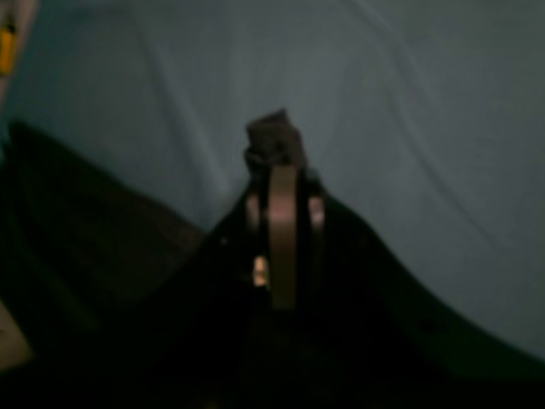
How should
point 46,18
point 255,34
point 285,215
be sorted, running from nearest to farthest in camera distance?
point 285,215, point 255,34, point 46,18

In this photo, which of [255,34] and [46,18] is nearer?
[255,34]

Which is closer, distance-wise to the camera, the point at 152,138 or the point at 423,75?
the point at 423,75

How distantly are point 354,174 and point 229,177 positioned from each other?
3.71 inches

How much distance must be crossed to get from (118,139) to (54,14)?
0.991 feet

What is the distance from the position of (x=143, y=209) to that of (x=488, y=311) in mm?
259

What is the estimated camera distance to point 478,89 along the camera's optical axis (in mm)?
157

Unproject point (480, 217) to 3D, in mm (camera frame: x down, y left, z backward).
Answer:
(6, -96, -151)

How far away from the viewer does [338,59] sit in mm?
205

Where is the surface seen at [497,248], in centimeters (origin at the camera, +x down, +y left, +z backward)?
(2.0, -10.1, -14.6)

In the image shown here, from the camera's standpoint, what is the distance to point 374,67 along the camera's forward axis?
191mm

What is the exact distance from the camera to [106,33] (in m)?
0.386

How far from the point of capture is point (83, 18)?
429 millimetres

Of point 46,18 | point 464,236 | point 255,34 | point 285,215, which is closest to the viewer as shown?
point 285,215

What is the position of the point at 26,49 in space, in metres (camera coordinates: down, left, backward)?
(-0.237, 0.373, -0.536)

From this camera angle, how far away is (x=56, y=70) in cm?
45.3

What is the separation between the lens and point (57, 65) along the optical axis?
1.495 feet

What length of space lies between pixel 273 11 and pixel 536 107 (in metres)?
0.181

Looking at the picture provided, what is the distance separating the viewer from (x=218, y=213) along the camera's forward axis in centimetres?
24.7

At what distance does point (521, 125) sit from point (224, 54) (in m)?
0.208

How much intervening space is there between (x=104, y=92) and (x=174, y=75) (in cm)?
11.4

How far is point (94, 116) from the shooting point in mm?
373
